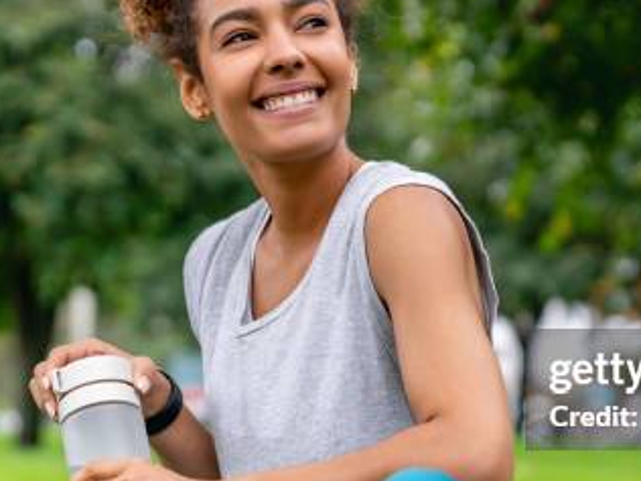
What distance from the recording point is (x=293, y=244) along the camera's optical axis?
2.53m

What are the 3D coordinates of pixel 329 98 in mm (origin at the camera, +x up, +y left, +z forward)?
(201, -13, 2444)

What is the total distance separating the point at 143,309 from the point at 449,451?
2893 centimetres

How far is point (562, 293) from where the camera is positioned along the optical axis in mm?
31363

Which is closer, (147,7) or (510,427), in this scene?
(510,427)

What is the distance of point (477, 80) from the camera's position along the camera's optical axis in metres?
12.2

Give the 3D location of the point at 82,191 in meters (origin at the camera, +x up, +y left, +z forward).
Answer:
(0.59, 2.90, 21.21)

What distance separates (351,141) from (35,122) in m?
4.68

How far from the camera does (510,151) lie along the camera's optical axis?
2706 cm

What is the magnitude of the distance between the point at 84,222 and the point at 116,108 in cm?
170

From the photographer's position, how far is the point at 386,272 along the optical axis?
2.23 metres

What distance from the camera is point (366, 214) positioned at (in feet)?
7.53

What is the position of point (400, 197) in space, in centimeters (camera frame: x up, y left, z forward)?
(6, -11, 226)

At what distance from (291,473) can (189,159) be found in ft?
67.5

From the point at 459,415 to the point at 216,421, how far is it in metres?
0.56

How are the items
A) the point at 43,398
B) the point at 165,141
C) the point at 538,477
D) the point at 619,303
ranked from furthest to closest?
the point at 619,303, the point at 165,141, the point at 538,477, the point at 43,398

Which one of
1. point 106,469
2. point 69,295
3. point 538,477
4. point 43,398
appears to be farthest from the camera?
point 69,295

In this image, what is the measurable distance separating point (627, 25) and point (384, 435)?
29.7 ft

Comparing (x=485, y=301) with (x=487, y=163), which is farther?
(x=487, y=163)

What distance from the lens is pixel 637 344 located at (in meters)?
13.4

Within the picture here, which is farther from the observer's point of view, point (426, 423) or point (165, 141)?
point (165, 141)

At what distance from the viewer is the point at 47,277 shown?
24348 mm

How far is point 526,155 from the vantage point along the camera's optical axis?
12558mm
